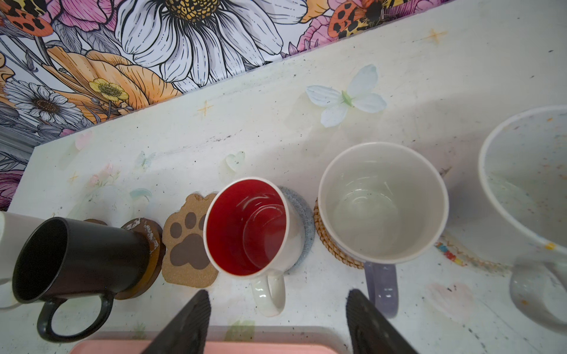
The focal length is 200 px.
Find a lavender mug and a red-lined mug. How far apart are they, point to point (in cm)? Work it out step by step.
Lavender mug: at (383, 202), depth ≈ 21.7 cm
Red-lined mug: at (248, 226), depth ≈ 25.3 cm
Offset in the image plane ≈ 15.6 cm
Depth offset = 25.3 − 21.7 = 3.6 cm
Straight-line distance = √(offset in the image plane² + depth offset²) = √(15.6² + 3.6²) = 16.0 cm
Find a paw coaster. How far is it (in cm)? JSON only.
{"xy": [187, 245], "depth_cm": 28.0}
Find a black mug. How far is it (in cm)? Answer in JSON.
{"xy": [80, 260], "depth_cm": 20.8}
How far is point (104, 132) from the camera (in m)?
0.443
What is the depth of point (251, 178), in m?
0.191
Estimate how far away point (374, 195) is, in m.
0.222
